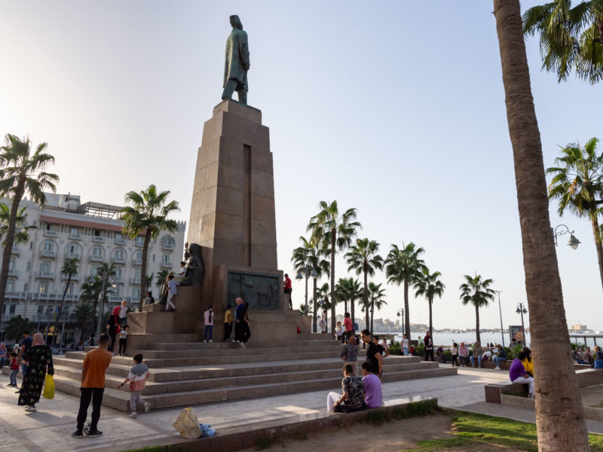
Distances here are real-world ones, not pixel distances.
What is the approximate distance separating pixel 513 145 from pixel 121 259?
6664 centimetres

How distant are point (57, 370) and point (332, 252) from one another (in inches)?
950

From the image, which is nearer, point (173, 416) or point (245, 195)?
point (173, 416)

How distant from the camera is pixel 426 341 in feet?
67.5

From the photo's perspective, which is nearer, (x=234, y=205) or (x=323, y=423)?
(x=323, y=423)

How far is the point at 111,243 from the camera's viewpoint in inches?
2532

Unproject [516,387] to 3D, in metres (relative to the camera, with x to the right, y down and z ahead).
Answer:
(5.04, 3.79, 9.73)

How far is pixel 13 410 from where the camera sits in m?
8.72

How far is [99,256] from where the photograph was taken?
6309cm

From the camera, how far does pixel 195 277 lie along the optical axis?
1525 cm

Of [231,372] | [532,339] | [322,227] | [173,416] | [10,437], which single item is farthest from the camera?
[322,227]

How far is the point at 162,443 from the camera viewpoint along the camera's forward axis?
5604mm

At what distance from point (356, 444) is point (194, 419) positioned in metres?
2.44

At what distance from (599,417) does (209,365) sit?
8.93 meters

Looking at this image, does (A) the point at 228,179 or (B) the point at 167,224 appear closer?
(A) the point at 228,179

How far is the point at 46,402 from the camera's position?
9.38m

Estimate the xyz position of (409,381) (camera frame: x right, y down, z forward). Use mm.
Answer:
(3451, 4963, 13350)

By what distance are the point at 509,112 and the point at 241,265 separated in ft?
38.5

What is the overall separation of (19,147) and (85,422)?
79.7 feet

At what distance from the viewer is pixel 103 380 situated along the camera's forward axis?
695 cm

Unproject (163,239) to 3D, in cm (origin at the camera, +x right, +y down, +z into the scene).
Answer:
(-2213, 213, 6886)

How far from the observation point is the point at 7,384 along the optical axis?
13.2 m

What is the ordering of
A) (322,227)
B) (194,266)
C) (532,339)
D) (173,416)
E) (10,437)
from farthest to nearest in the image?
(322,227), (194,266), (173,416), (10,437), (532,339)
